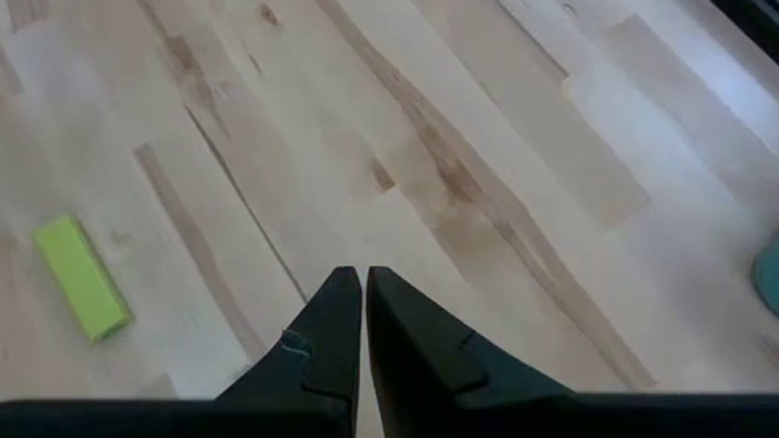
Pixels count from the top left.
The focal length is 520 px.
Input: What's the minimum gripper opening that fits around the yellow-green block?
Output: 25 mm
Input: Depth reading at the yellow-green block?
Output: 299 mm
